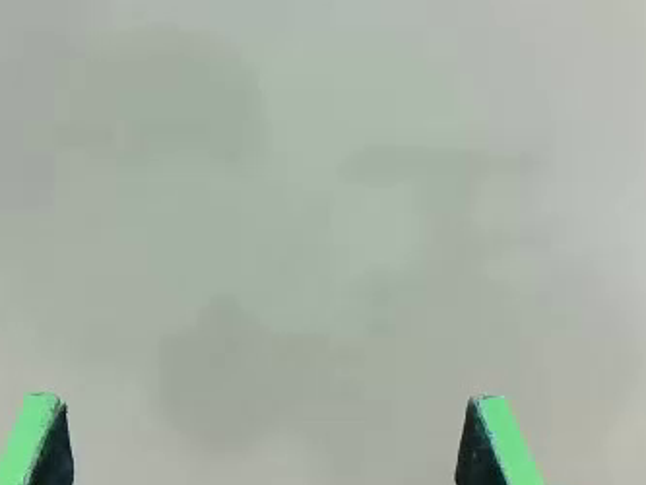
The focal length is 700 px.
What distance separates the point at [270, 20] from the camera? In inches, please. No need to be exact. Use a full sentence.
The camera is separated from the point at [270, 20] by 11 in.
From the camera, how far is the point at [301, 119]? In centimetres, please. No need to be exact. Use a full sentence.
Relative to the camera, the point at [301, 119] sits at a depth of 28 cm.
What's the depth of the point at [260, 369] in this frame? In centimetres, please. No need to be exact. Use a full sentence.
The point at [260, 369] lies at roughly 26 cm from the camera.
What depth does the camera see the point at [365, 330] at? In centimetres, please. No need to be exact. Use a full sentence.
The point at [365, 330] is at a depth of 28 cm.
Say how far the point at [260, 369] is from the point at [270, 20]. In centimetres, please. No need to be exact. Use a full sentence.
distance from the point at [260, 369] to the point at [270, 20] is roughly 14 cm
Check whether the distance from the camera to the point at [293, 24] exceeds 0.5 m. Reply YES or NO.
NO.
